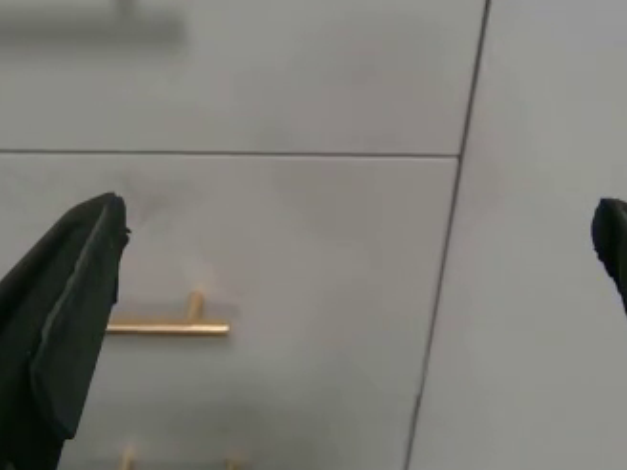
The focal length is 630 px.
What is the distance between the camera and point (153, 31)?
~0.288 m
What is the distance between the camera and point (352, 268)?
~0.406 m
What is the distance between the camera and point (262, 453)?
~0.589 m
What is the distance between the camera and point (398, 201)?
~0.365 m
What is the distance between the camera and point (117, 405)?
~0.524 m
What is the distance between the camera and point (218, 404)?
~0.523 m
